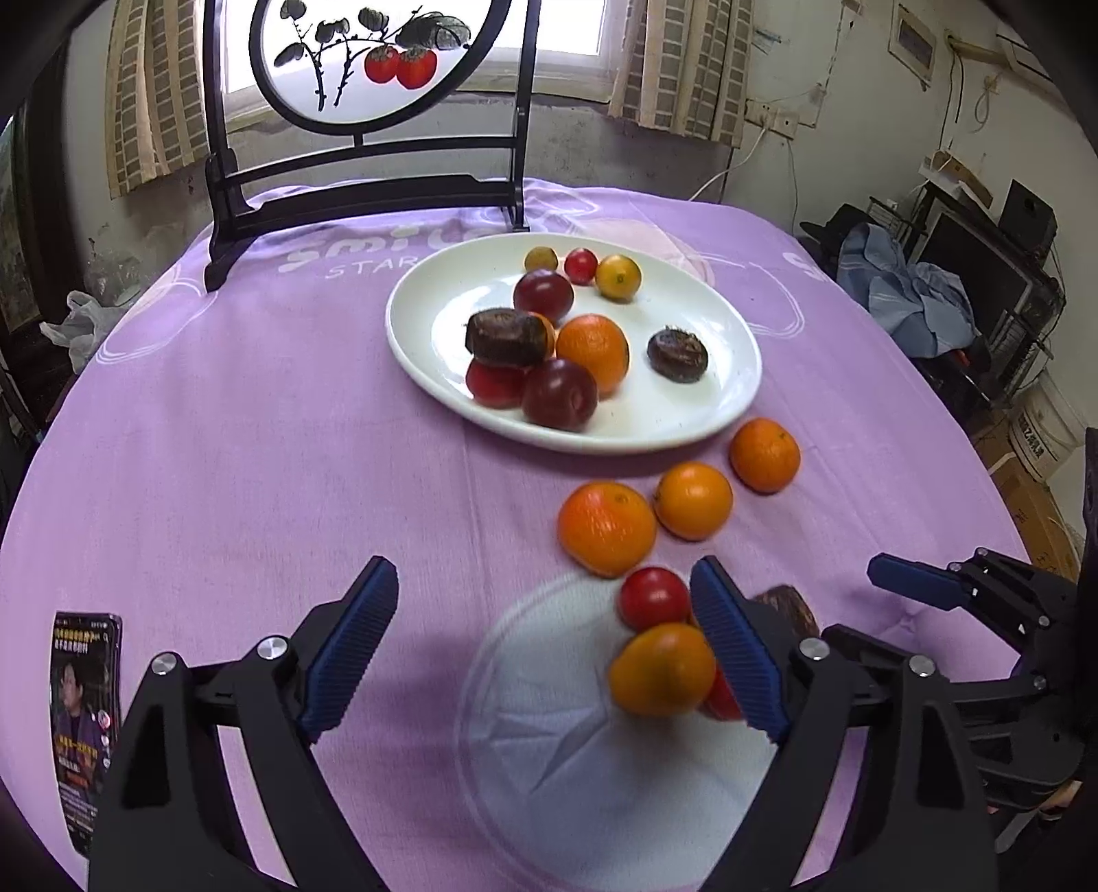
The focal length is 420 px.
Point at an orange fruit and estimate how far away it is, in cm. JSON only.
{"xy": [604, 525], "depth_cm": 16.8}
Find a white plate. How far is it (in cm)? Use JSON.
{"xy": [653, 413], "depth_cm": 24.7}
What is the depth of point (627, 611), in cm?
16.3
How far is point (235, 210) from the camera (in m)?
0.333
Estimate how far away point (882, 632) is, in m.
0.167
